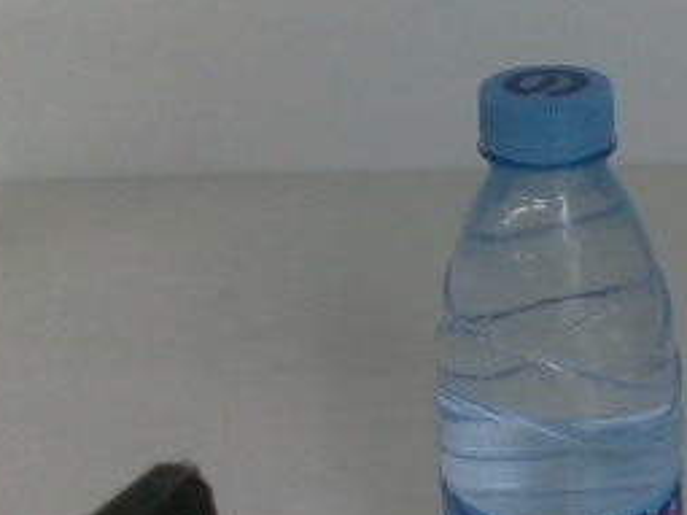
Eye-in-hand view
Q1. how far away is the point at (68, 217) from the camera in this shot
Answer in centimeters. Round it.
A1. 64 cm

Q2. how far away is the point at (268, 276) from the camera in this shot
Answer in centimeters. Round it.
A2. 56 cm

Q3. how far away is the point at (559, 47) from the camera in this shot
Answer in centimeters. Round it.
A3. 60 cm

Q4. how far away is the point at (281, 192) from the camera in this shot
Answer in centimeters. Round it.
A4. 64 cm

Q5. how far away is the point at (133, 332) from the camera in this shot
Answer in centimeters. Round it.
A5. 53 cm

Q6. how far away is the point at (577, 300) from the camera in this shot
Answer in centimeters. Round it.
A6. 27 cm

